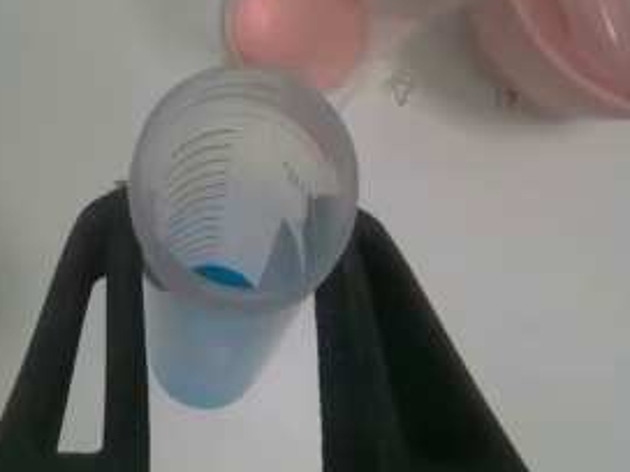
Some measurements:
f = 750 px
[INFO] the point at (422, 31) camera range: 39.6 cm
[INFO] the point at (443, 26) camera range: 40.0 cm
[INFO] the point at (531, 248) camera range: 40.1 cm
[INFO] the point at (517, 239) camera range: 39.9 cm
